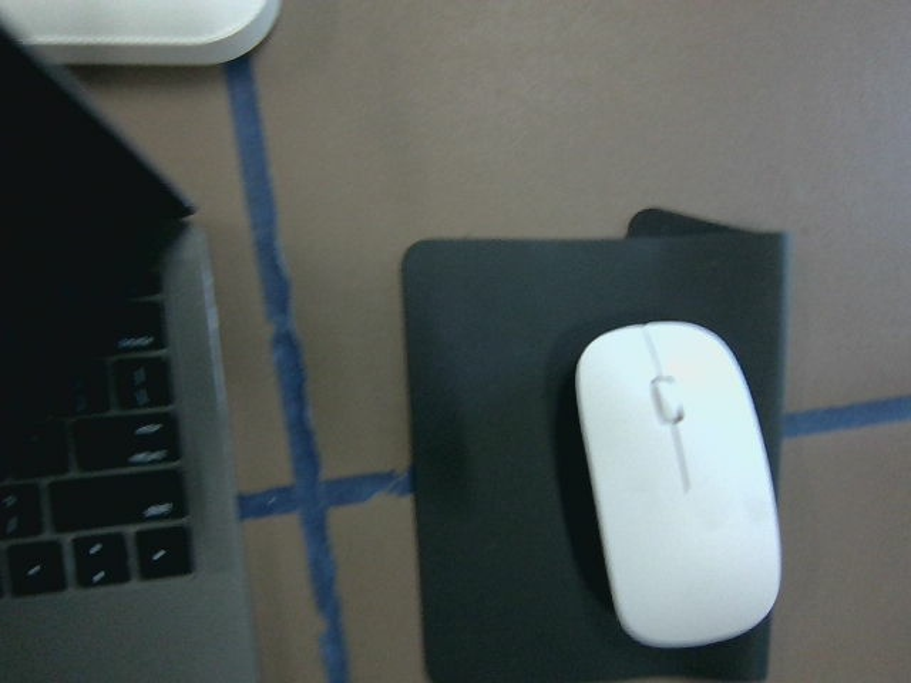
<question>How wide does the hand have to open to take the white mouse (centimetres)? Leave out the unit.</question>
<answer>6.0</answer>
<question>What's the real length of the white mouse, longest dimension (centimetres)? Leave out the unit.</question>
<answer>11.0</answer>
